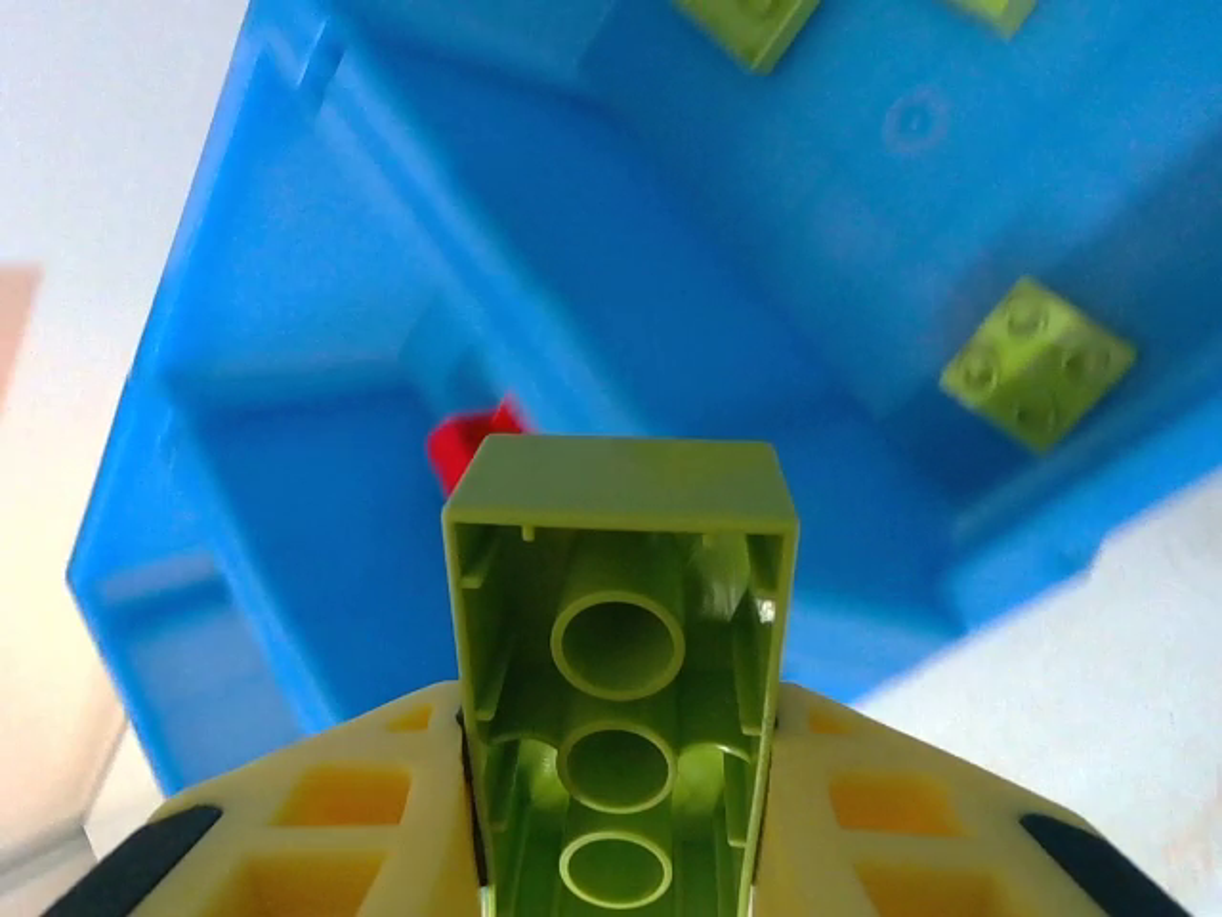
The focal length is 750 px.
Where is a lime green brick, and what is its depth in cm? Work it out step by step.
Position in the image: (621, 568)
Endpoints: (463, 676), (778, 676)
Apparent size = 778 − 463 = 315 px
Physical size ≈ 3.1 cm
Distance from the camera = focal length × physical size ÷ apparent size = 750 × 3.1 ÷ 315 = 7.4 cm
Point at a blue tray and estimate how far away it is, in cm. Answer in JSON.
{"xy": [541, 201], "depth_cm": 18.7}
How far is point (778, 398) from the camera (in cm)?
19.5
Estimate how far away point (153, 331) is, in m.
0.262
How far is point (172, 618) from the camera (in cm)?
37.2
